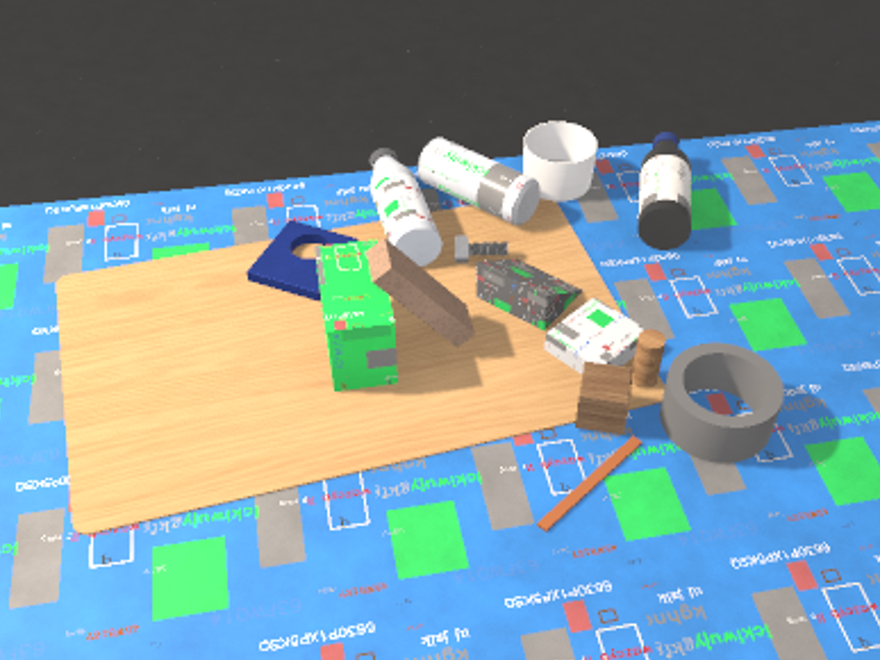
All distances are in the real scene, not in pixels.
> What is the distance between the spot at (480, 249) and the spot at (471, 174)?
94 millimetres
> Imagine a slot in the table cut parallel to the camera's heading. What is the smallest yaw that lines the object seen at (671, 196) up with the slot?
9°
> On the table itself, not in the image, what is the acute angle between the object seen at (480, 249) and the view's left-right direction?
1°
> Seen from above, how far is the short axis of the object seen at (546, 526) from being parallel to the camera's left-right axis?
45°
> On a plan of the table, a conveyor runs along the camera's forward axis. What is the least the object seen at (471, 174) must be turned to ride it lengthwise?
53°
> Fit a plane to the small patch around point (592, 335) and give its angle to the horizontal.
0°
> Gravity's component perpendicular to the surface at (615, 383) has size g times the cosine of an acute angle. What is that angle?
0°
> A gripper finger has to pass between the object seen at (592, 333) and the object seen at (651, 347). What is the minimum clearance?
12 millimetres
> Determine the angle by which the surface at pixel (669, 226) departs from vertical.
0°
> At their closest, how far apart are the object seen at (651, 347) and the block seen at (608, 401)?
21 millimetres
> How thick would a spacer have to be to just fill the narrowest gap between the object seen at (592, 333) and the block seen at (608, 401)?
12 millimetres
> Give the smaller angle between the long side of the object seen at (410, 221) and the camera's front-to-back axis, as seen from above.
15°
